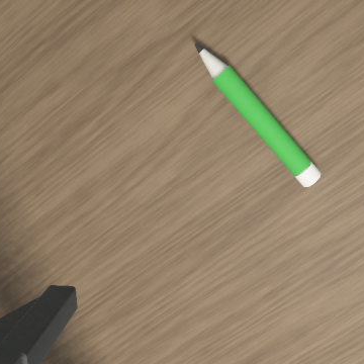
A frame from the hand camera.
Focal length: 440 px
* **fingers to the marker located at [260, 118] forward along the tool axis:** 19.6 cm
